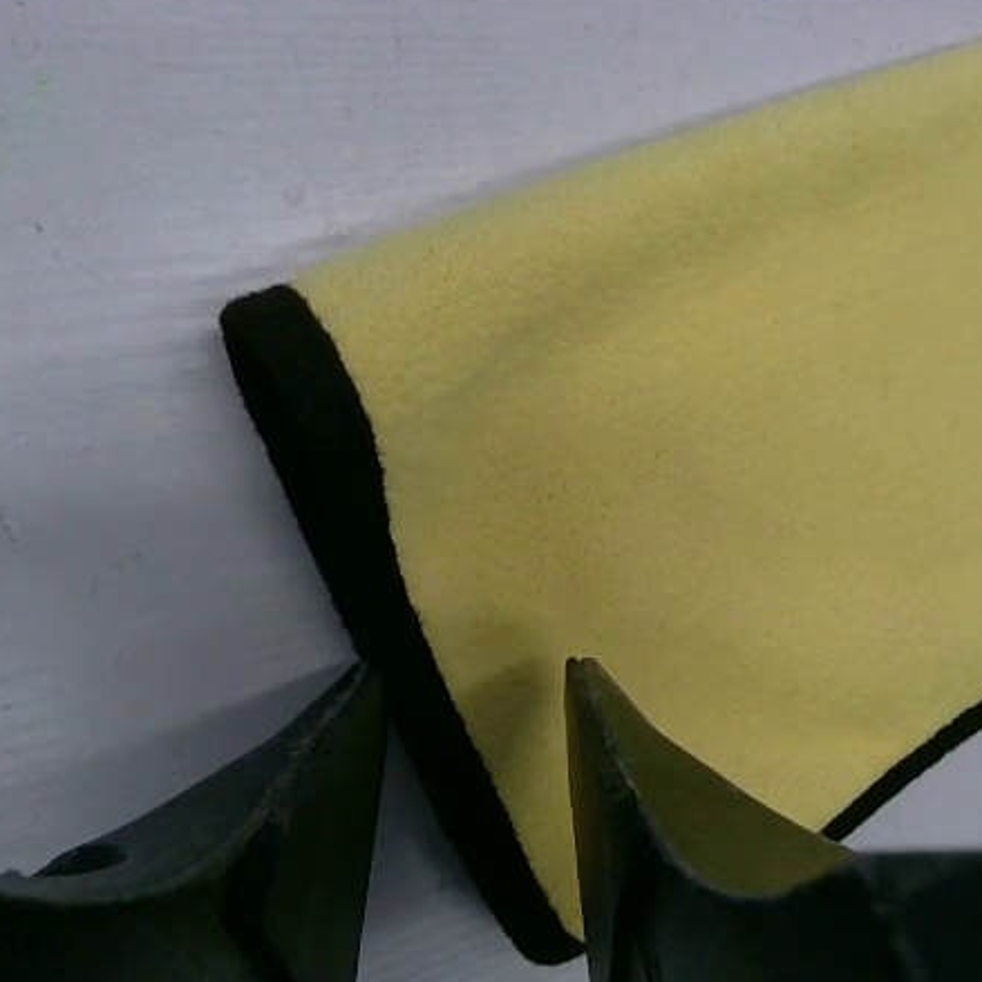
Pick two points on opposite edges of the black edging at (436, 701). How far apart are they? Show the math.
True size ≈ 13.1 cm
Edge pixels: (255, 294), (552, 962)
Size in pixels = √((552 − 255)² + (962 − 294)²) = 731 px
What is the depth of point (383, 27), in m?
0.145
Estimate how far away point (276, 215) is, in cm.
14.0
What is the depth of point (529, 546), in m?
0.159
